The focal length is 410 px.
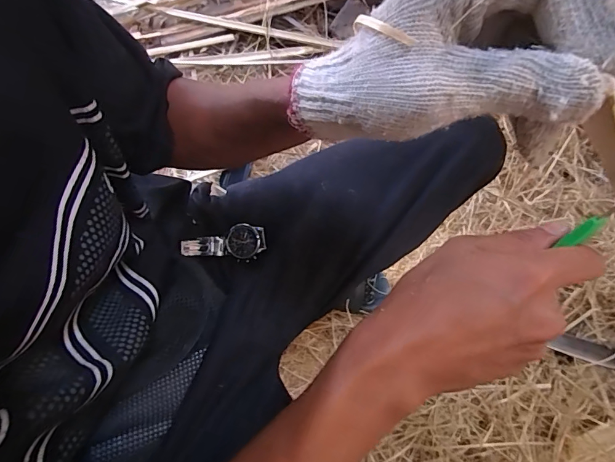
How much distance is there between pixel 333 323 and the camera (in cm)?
39.6

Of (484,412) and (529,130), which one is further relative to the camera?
(484,412)

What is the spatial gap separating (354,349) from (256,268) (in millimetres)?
236

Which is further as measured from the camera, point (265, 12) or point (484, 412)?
point (265, 12)

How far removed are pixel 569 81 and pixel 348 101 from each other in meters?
0.093

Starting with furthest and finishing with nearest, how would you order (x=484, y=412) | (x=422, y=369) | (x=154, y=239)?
(x=484, y=412) → (x=154, y=239) → (x=422, y=369)

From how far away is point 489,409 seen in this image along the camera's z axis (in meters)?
0.638

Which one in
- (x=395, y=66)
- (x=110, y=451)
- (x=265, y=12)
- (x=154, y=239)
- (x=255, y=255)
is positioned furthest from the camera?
(x=265, y=12)

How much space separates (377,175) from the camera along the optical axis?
1.393 feet

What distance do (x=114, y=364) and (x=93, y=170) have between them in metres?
0.135

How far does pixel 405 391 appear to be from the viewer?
213mm

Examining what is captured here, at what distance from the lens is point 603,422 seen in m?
0.597

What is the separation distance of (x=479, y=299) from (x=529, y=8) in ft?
0.435

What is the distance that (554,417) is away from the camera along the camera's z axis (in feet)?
1.991

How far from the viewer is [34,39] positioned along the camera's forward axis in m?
0.247

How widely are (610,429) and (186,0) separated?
121.0cm

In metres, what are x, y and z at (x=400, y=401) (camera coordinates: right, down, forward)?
(0.049, 0.089, 0.213)

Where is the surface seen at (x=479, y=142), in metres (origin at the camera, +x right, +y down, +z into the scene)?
(0.179, -0.092, 0.425)

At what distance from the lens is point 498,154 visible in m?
0.438

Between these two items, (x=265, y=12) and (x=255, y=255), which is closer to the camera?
(x=255, y=255)

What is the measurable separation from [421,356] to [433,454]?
528 mm

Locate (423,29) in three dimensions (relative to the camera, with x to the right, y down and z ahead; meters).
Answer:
(0.049, -0.085, 0.173)

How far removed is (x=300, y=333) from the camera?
40.0cm
